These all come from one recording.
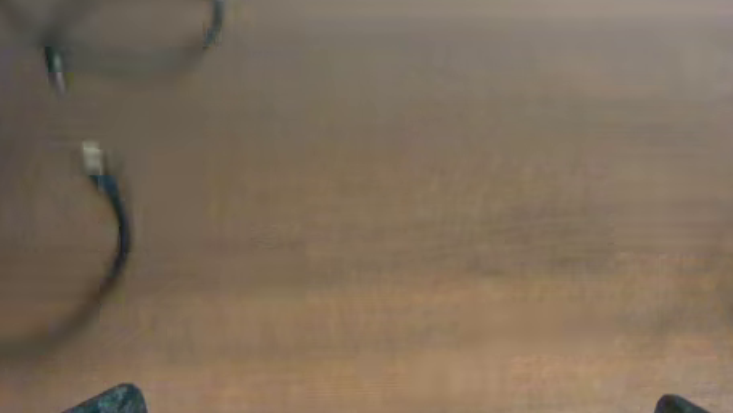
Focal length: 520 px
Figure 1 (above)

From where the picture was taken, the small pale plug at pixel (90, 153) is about 41.9 centimetres away.
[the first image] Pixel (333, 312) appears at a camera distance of 34.1 centimetres.
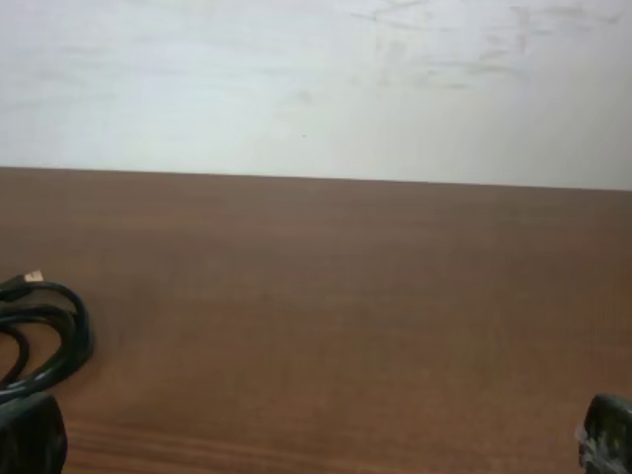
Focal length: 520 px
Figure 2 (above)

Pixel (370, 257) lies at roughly 47.4 centimetres from the camera.
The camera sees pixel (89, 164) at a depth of 66.4 centimetres.
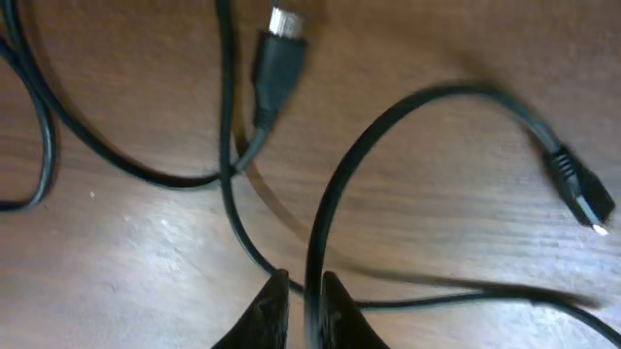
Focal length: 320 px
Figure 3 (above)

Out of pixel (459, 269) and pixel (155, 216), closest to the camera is pixel (459, 269).
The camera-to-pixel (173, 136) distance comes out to 17.6 centimetres.
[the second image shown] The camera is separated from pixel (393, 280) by 44.1 centimetres.
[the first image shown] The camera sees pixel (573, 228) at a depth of 37.5 centimetres.
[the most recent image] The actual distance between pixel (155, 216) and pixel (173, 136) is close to 5.9 centimetres.
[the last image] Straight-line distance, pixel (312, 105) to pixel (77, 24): 13.1 centimetres.
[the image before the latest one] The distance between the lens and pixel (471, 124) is 58.1 centimetres.
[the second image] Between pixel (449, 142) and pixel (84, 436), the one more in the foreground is pixel (84, 436).
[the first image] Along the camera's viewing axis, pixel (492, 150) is 41.8 centimetres out.
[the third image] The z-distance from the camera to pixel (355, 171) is 16.1 centimetres.
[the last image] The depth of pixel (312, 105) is 15.3 centimetres.
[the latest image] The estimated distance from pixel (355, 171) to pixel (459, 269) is 8.0 centimetres.
